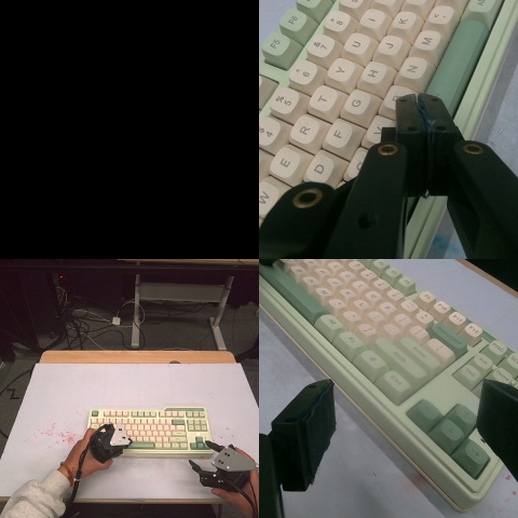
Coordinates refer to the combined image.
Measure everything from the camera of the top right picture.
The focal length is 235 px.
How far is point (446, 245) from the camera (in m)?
0.12
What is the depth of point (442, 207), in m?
0.11
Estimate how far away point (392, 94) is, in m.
0.12
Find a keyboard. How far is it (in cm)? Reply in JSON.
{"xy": [311, 92], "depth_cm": 13.0}
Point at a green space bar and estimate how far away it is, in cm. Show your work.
Position in the image: (459, 57)
Edges: (442, 58), (471, 70)
Apparent span = √((471 - 442)² + (70 - 58)²) = 31 px
Actual span ≈ 1.6 cm
Depth = focal length · actual span / apparent span = 235 · 1.6 / 31 = 12.1 cm
